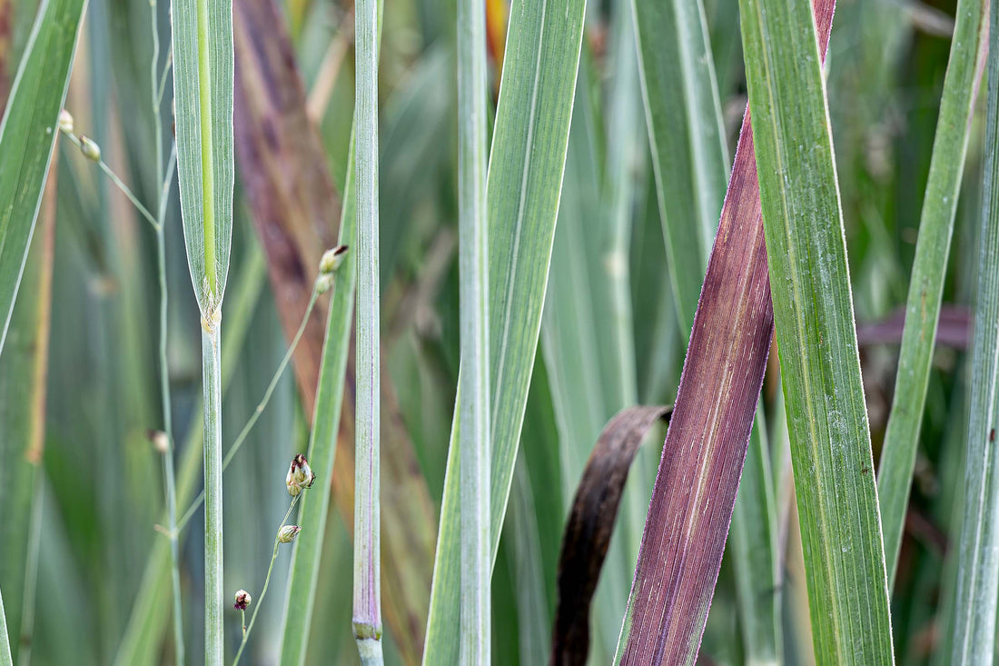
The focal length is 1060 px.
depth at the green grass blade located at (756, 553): 0.142m
